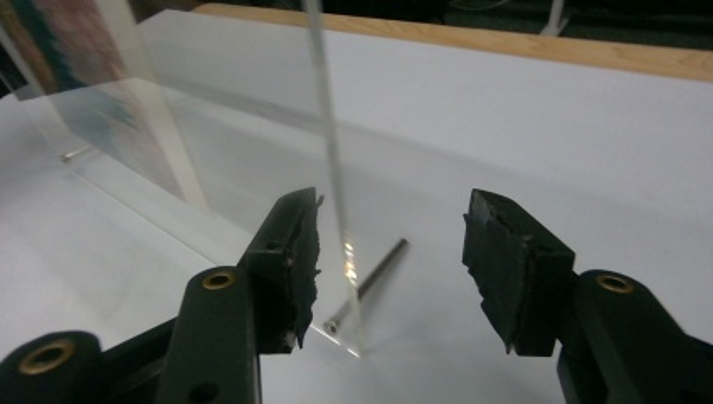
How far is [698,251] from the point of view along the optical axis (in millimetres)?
187

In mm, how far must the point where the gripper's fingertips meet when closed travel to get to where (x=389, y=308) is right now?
99

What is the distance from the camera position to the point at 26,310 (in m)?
0.241

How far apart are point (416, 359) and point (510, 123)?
0.189 meters

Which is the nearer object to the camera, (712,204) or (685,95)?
(712,204)

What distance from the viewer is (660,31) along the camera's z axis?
4.607 ft

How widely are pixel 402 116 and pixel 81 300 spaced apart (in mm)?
266

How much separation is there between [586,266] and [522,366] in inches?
2.61

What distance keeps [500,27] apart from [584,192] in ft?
5.514

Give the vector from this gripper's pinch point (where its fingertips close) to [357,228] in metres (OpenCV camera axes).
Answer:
(-0.008, 0.011, 0.124)

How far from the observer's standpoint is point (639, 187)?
0.219 meters

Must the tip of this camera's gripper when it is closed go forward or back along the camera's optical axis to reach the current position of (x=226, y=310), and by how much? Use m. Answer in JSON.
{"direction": "back", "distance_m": 0.050}

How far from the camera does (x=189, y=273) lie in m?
0.235

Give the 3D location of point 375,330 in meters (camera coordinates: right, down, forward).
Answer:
(0.010, 0.067, 0.190)

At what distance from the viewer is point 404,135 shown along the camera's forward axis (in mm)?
288

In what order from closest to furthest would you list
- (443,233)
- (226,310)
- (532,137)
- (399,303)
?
1. (226,310)
2. (399,303)
3. (443,233)
4. (532,137)

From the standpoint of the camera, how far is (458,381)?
0.168 metres

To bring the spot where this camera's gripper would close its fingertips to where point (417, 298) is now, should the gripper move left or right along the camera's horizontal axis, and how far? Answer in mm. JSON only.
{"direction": "right", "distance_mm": 25}

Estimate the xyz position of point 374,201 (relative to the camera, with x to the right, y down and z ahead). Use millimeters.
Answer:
(12, 0, 249)

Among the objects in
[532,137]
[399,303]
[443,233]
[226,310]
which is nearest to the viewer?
[226,310]

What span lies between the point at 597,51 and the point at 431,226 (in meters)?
0.272

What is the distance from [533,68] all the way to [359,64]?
16.4 cm

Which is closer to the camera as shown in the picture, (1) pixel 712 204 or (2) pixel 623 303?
(2) pixel 623 303

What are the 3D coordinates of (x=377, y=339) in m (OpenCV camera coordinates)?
(0.011, 0.070, 0.187)

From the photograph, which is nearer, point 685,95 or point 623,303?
point 623,303

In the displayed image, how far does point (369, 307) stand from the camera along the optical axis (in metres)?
0.199

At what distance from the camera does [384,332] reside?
0.619 feet
